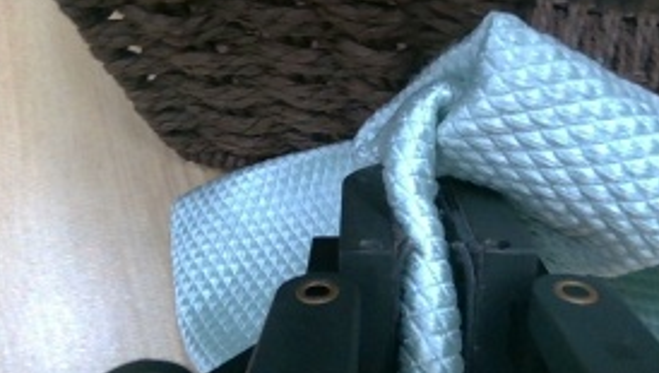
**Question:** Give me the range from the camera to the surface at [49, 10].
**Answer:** 199 mm

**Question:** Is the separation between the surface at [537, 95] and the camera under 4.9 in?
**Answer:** yes

